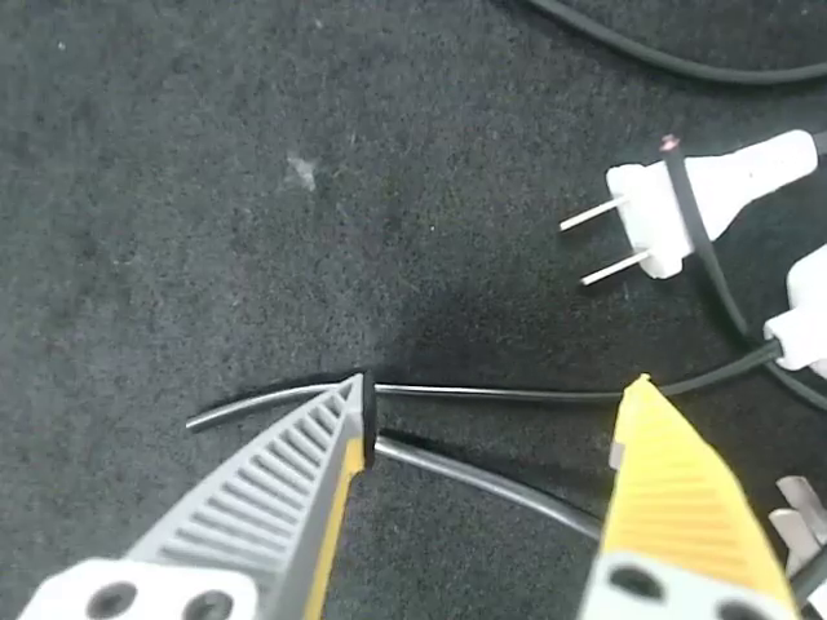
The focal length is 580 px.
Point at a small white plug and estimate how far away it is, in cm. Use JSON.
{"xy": [799, 328], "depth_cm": 11.9}
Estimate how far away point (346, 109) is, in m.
0.126
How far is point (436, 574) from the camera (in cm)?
14.6
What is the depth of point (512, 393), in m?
0.136
